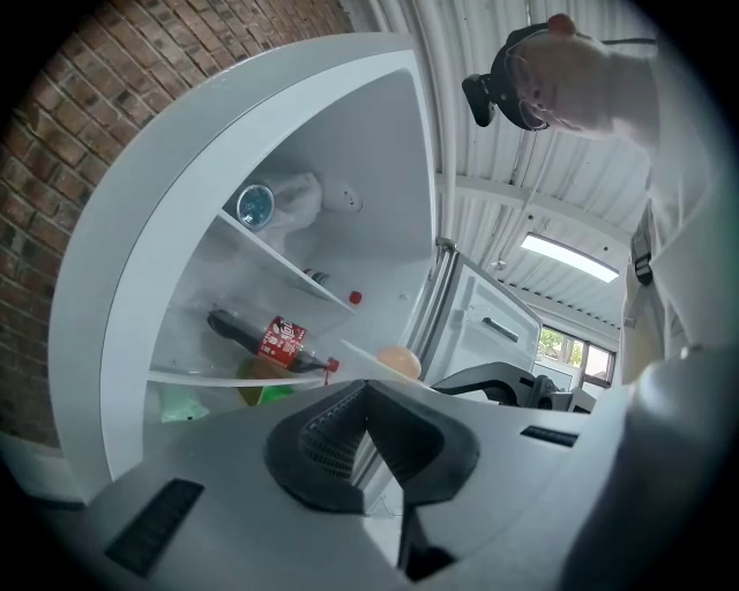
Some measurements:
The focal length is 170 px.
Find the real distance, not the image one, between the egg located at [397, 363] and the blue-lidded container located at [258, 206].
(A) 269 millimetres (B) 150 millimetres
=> (A)
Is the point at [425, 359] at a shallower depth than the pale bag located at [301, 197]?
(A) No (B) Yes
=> (A)
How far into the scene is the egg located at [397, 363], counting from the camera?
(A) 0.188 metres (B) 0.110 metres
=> (A)
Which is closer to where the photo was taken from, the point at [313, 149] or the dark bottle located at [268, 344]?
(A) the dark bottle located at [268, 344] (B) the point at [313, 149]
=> (B)
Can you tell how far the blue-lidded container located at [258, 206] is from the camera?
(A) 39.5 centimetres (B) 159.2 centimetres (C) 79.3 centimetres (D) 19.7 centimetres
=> (D)
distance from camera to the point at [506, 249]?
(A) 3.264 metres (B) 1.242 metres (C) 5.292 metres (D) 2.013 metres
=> (D)
